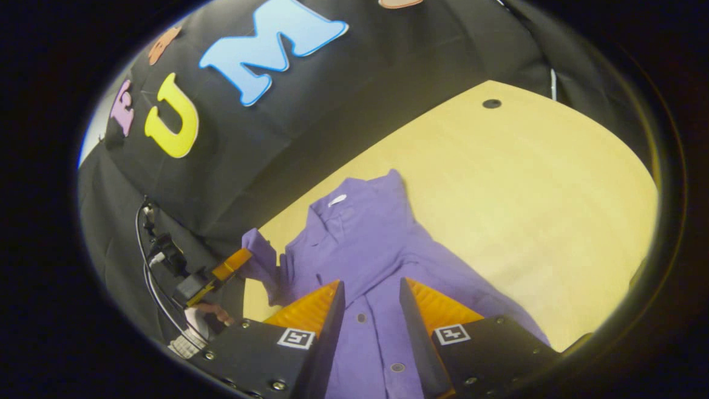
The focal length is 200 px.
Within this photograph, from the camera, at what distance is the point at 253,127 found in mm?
498

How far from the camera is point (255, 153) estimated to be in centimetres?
56.9

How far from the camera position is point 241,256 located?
39.9 centimetres

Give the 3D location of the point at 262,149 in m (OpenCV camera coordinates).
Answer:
(-0.299, -0.182, 0.559)

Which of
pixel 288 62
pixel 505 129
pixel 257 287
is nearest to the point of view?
pixel 505 129

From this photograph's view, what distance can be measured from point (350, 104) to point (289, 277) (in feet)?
1.835

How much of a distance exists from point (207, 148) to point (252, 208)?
0.344 m

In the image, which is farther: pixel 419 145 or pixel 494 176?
pixel 419 145

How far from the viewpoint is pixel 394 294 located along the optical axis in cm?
25.2

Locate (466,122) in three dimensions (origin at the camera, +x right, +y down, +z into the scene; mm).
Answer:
(282, -224, 399)

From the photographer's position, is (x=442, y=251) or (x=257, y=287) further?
(x=257, y=287)

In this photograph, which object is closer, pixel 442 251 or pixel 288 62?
pixel 442 251

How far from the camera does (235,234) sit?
0.872 m

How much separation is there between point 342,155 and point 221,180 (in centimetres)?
49.3

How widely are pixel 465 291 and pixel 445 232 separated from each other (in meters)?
0.116

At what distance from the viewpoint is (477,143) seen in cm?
34.2

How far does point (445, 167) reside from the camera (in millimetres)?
364

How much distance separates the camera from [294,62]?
366 mm

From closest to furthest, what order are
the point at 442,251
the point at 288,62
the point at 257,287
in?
the point at 442,251, the point at 288,62, the point at 257,287

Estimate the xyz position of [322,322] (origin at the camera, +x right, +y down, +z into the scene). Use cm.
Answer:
(-1.9, 7.8, 8.8)

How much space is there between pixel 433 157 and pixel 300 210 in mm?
478

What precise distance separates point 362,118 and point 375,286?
0.492 m

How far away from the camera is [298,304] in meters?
0.106
